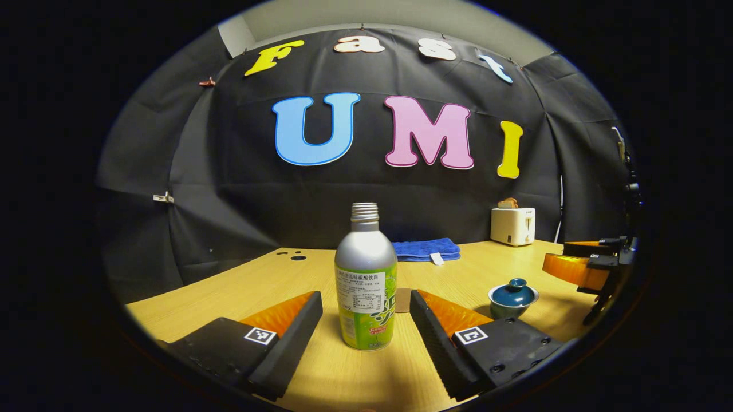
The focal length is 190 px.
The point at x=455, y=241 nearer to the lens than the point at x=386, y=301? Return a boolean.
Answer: false
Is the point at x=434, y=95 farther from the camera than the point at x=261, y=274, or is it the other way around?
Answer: point at x=434, y=95
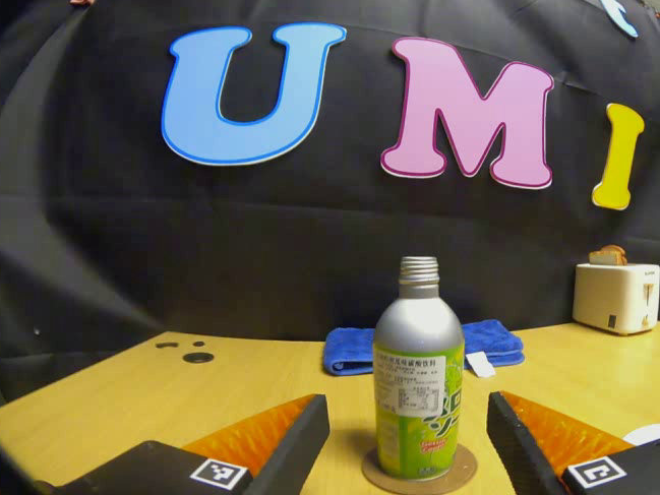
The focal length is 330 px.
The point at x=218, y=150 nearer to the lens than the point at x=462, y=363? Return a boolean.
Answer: false
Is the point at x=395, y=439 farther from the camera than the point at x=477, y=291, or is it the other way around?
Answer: point at x=477, y=291
